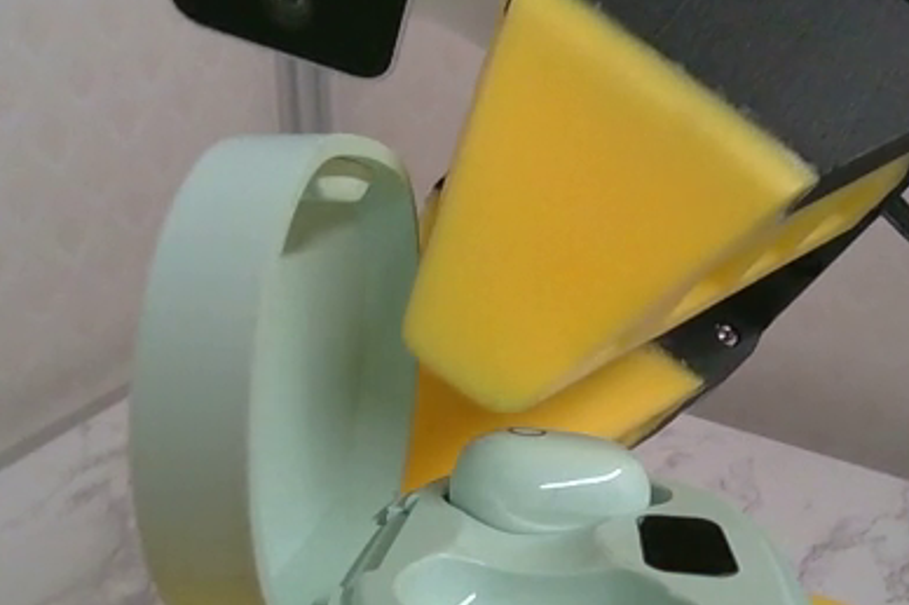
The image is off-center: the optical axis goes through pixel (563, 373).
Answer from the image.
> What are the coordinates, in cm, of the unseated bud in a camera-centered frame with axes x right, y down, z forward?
(-0.1, 1.1, 9.0)
